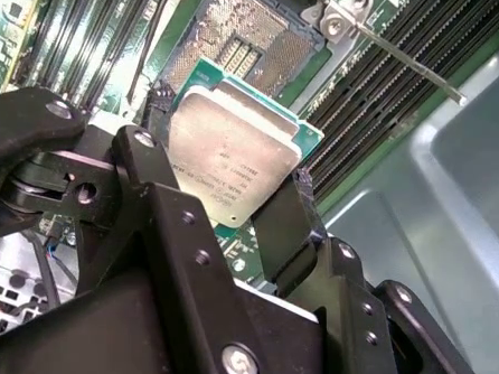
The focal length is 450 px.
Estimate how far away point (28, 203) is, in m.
0.103
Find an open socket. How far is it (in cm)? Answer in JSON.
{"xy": [254, 38], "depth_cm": 18.1}
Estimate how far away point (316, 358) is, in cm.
9.0
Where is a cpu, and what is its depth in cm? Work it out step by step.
Location: (235, 145)
Edge pixels: (171, 112), (280, 185)
Span in pixels = sqrt((280 - 171)**2 + (185 - 112)**2) = 131 px
Actual span ~ 4.5 cm
Distance = focal length * actual span / span in pixels = 450 * 4.5 / 131 = 15.5 cm
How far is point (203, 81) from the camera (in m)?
0.135
